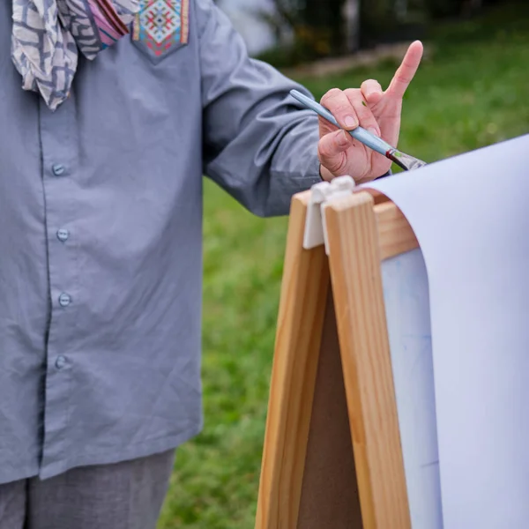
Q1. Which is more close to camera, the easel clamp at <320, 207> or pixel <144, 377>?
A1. easel clamp at <320, 207>

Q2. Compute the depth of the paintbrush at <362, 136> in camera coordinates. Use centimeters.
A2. 146.7

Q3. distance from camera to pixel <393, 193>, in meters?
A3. 1.288

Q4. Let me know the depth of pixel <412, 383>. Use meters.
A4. 1.337

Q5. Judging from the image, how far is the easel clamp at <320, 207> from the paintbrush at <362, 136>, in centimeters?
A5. 21.8

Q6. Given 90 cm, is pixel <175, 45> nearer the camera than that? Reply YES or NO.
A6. NO

